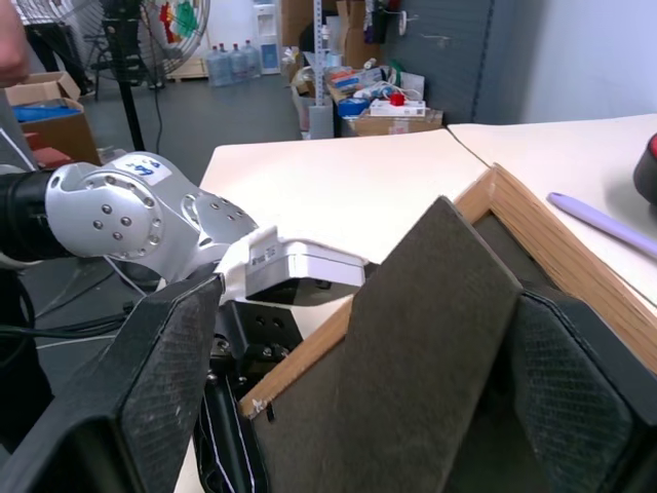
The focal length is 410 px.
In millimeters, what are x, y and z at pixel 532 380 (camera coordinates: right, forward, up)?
(40, 76, -25)

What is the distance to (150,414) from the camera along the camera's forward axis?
0.063m

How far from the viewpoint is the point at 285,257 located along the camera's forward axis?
173mm

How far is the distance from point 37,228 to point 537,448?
26.0 cm

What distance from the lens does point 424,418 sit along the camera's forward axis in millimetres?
92

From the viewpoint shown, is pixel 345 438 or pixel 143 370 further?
pixel 345 438

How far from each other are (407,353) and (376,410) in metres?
0.020

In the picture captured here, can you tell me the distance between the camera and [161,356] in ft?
0.219

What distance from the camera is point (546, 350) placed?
7.3 centimetres

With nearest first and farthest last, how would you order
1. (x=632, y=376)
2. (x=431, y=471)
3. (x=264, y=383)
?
(x=632, y=376) → (x=431, y=471) → (x=264, y=383)

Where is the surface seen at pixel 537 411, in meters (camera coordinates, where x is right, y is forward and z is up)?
(0.040, 0.074, -0.031)

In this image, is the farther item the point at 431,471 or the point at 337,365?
the point at 337,365

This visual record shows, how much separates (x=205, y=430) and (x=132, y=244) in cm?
11.9

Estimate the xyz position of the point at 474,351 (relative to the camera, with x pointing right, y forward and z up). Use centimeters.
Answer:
(3.1, 8.3, -2.2)

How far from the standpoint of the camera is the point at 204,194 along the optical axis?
251 mm

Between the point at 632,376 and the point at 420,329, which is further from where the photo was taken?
the point at 420,329

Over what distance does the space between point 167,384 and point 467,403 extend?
0.058 metres

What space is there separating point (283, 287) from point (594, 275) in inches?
4.63

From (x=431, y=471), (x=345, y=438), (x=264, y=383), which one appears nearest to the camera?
(x=431, y=471)

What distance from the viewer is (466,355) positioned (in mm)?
84

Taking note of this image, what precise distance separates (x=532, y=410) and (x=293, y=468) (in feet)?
0.324

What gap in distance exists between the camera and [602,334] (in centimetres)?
6.7

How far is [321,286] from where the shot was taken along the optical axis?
0.184m
